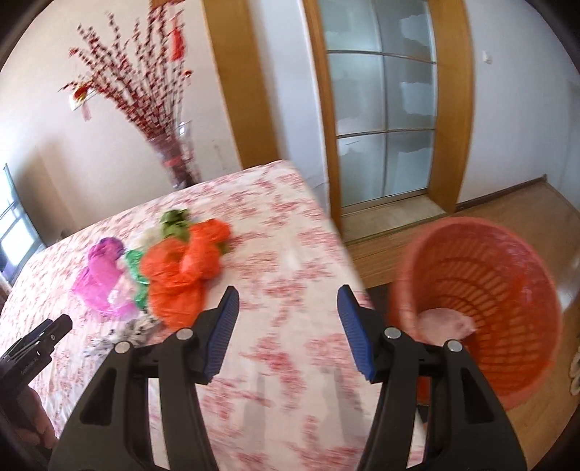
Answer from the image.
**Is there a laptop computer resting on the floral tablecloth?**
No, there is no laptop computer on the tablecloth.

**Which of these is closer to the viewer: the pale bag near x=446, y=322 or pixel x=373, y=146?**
pale bag near x=446, y=322

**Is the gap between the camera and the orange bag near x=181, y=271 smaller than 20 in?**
yes

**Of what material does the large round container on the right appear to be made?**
Plastic

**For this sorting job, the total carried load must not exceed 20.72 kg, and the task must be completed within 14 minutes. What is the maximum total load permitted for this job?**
20.72 kg

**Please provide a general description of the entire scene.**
A table covered with a floral cloth holds a pile of crumpled, colourful bags and a vase of branches bearing red berries. To the right stands a large reddish-orange round container with a pale crumpled item inside. Black gripper fingers appear along the lower edge, and a wood-framed door with glass panels is visible in the background.

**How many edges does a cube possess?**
A cube possesses twelve edges.

